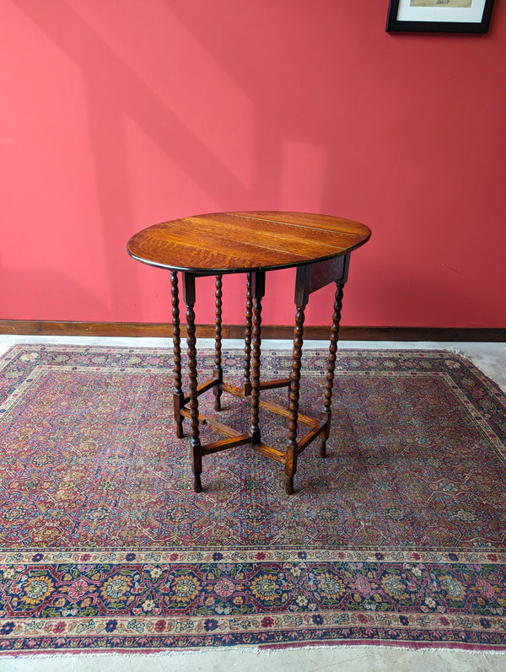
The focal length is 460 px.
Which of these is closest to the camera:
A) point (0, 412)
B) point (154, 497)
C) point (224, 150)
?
point (154, 497)

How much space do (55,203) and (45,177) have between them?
168 millimetres

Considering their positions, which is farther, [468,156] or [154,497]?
[468,156]

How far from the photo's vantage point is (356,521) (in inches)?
71.9

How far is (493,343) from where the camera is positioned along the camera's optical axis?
3.36 meters

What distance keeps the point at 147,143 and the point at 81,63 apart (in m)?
0.56

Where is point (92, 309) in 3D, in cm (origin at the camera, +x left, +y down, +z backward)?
(115, -19, -330)

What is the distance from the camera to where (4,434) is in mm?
2297

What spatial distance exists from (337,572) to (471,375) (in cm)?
178

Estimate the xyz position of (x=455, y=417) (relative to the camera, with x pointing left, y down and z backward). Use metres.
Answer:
(-1.09, 0.44, -2.49)

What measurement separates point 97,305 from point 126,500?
5.70 ft

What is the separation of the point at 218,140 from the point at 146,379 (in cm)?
155

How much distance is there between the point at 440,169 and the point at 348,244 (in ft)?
5.54

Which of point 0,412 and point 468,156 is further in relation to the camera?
point 468,156

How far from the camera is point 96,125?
286cm

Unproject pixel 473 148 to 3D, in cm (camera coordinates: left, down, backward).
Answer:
(-140, -119, -293)

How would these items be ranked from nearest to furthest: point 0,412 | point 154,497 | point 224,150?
point 154,497
point 0,412
point 224,150

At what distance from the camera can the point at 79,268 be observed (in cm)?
319

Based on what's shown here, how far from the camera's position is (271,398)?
2.64 metres

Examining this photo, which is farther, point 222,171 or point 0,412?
point 222,171

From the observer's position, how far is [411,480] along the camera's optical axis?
204 cm

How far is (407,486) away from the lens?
2.01 metres

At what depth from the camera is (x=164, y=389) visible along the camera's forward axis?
2.69m
